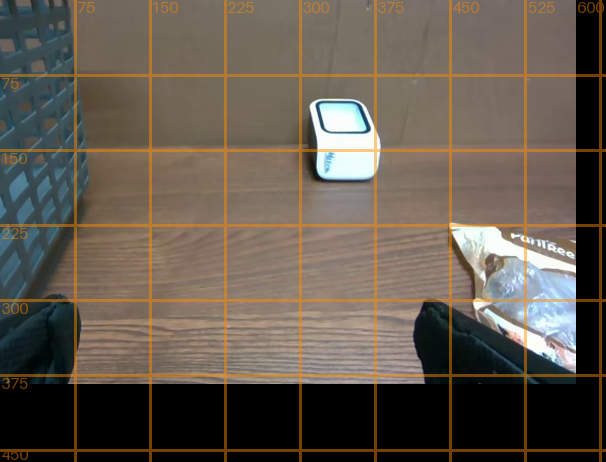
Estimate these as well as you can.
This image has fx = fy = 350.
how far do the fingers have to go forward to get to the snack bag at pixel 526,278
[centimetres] 15.1 cm.
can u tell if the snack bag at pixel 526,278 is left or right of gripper Right.
